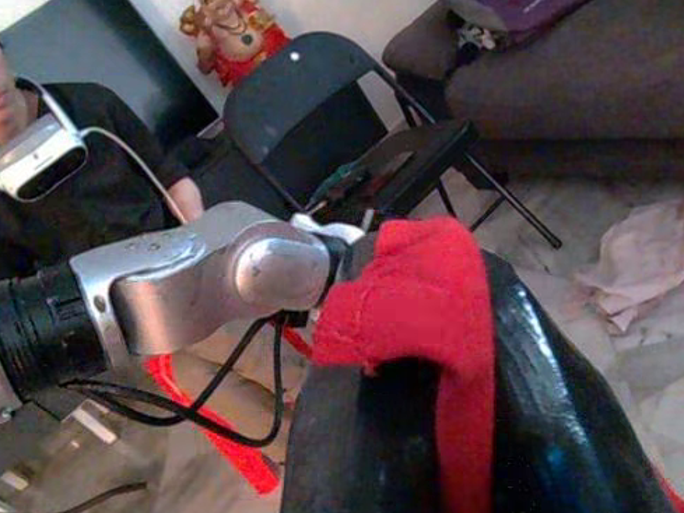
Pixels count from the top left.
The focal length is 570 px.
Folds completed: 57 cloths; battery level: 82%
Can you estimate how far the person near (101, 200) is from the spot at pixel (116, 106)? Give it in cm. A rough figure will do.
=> 18
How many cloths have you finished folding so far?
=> 57 cloths
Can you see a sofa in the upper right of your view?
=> Yes, part of a dark sofa is visible there.
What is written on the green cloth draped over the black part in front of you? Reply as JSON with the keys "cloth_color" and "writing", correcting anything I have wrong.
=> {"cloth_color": "red, not green", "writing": "none visible"}
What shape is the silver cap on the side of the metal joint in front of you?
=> It is round, like a smooth dome.
